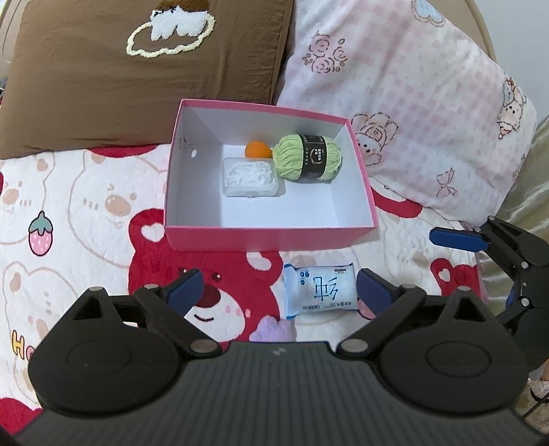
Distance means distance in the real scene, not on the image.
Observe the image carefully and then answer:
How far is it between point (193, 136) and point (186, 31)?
18.1 centimetres

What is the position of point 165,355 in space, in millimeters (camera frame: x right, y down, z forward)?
(-32, 40, 59)

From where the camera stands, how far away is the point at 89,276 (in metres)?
0.274

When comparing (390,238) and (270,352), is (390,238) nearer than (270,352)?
No

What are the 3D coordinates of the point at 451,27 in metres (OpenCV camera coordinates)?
(0.312, -0.337, 0.286)

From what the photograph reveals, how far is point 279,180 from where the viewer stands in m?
0.455

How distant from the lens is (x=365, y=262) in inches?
17.49

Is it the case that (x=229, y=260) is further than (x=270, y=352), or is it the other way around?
(x=229, y=260)

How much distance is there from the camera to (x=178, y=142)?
1.157 feet

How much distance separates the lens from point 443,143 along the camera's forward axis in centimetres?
44.6

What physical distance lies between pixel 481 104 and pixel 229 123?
0.508 m

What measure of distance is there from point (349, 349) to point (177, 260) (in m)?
0.326

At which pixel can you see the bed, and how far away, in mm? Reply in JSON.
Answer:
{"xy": [85, 206], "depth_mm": 317}

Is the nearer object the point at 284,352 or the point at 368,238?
the point at 284,352

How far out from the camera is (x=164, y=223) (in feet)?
0.856

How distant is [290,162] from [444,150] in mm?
349

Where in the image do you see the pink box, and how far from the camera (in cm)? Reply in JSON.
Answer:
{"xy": [271, 236], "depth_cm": 32.5}

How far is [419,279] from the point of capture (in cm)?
46.3

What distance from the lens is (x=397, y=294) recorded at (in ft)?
0.330
